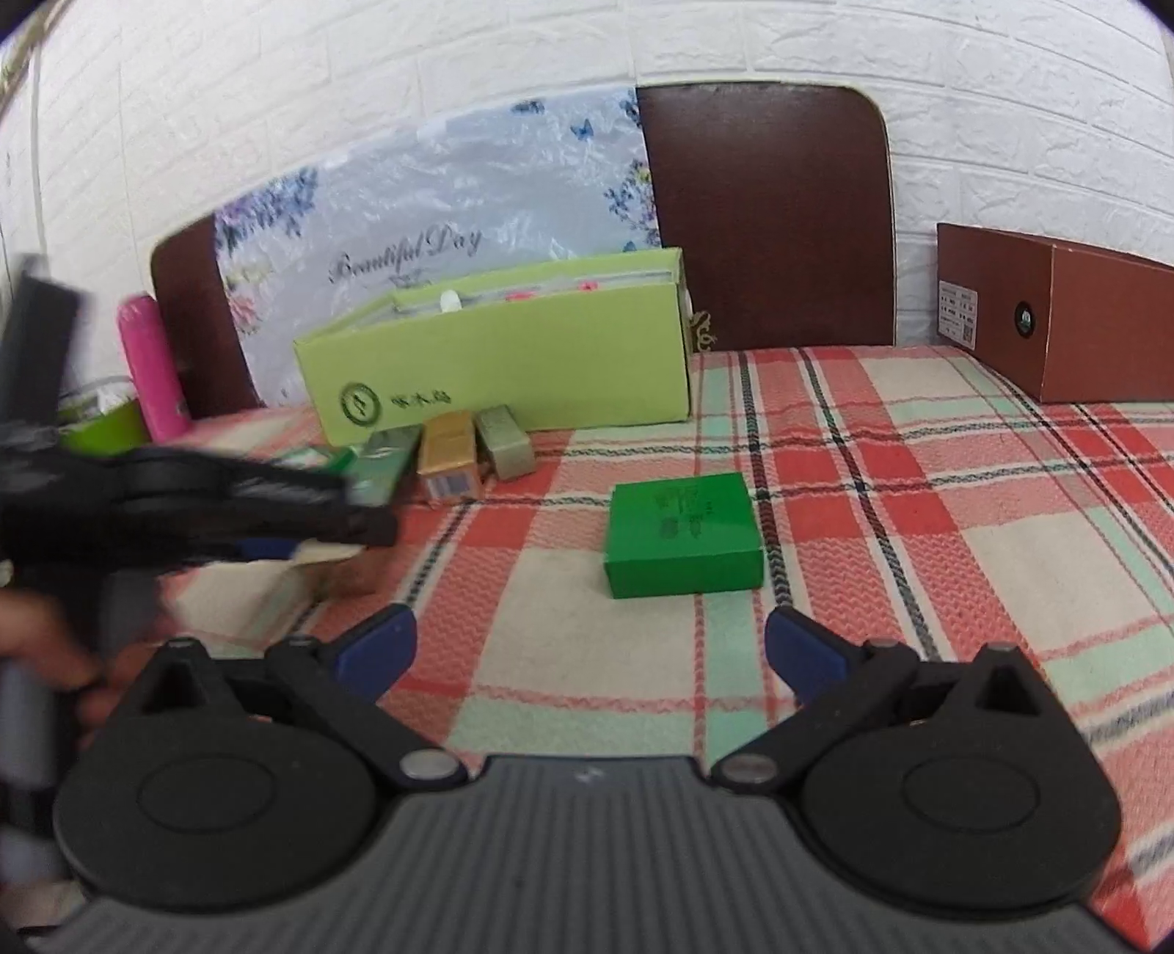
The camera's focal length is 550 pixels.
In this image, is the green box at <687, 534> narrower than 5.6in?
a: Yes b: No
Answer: a
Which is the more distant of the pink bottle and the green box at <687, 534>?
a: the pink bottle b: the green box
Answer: a
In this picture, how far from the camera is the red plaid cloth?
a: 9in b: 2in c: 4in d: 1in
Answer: a
